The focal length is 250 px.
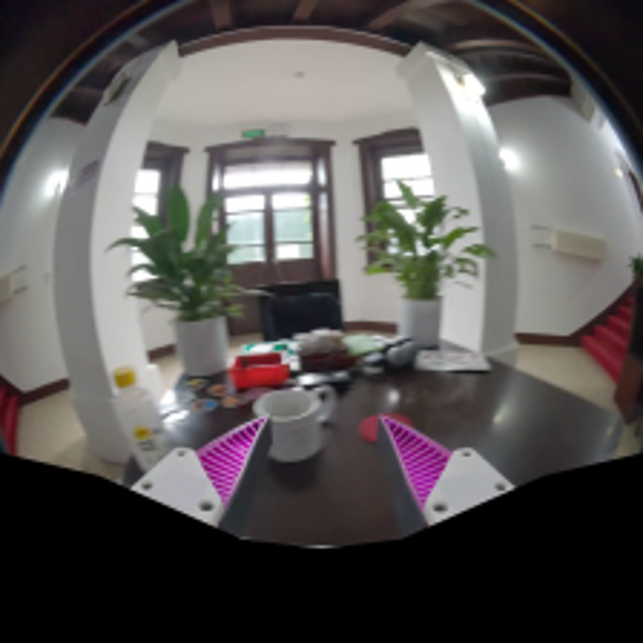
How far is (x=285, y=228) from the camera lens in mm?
3630

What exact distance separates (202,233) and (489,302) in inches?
57.04

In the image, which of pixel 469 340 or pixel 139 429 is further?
pixel 469 340

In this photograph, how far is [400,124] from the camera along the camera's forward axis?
2.683 meters

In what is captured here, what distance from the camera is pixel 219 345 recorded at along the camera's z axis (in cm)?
65.1

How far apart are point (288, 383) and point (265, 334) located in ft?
2.212

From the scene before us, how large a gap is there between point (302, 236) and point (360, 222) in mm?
901

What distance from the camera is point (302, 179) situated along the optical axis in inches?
138.40

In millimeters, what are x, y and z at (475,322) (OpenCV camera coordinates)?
(905, 14, 1293)

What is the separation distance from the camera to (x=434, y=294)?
2.570 ft

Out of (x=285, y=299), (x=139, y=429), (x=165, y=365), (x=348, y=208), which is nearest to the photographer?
(x=139, y=429)

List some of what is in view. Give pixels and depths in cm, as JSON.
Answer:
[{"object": "white cup", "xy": [297, 423], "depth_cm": 31.3}, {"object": "dark desk", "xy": [518, 432], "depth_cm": 29.4}]

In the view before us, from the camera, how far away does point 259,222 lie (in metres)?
3.530

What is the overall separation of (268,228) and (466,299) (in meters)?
3.069

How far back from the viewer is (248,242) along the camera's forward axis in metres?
3.557

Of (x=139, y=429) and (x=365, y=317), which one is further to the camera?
(x=365, y=317)

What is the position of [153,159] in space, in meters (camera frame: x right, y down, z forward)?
(-2.467, -2.357, 2.399)

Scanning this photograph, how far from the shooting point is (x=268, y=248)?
3632mm
